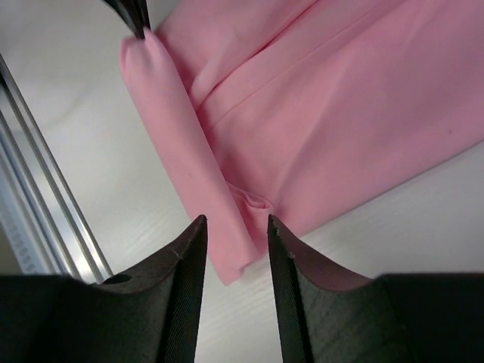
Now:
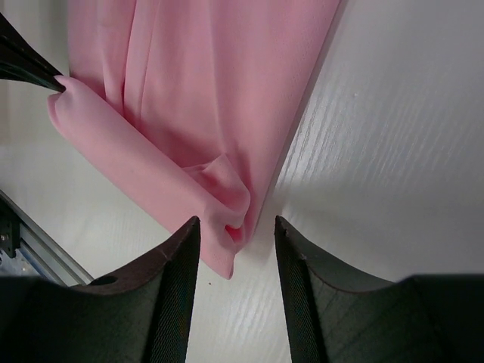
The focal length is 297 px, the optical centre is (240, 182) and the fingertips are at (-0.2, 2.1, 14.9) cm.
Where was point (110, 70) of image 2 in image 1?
[216, 74]
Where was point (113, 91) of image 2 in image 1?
[205, 90]
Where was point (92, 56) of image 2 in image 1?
[198, 40]
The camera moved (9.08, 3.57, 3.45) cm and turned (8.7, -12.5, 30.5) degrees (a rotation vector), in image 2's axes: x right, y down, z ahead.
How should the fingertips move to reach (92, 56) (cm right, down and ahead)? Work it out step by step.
Same point in image 1: (198, 40)
Lens distortion: small
With the camera's turn undone = (198, 40) rotated by (-8.7, 12.5, -30.5) degrees = (211, 114)
Shift in x = 211 − 92 = 119 px
Pixels from centre = 211 − 240 = -29 px
Depth = (focal length × move right − pixels from centre × move ahead) / shift = (297 × 9.08 − (-29) × 3.45) / 119 = (2696.76 − (-100.05)) / 119 = 2796.81 / 119 = 23.5 cm
Right of the camera ≈ -11.9 cm
Down from the camera ≈ -10.1 cm
Offset = (right, down, depth) − fingertips = (-11.9, -10.1, 23.5) − (-0.2, 2.1, 14.9) = (-11.7, -12.2, 8.6) cm
Between the fingers? no
